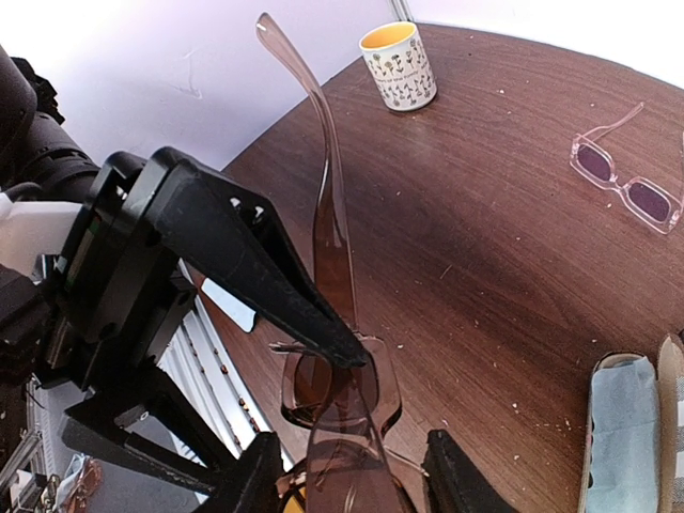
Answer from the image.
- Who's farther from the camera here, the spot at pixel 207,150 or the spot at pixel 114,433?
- The spot at pixel 207,150.
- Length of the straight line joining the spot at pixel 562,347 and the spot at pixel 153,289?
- 30.6 cm.
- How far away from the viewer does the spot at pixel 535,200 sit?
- 35.7 cm.
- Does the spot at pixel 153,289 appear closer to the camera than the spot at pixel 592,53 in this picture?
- Yes.
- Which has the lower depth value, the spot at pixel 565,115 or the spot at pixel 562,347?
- The spot at pixel 562,347.
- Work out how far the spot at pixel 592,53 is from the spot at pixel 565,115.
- 20.8 cm.
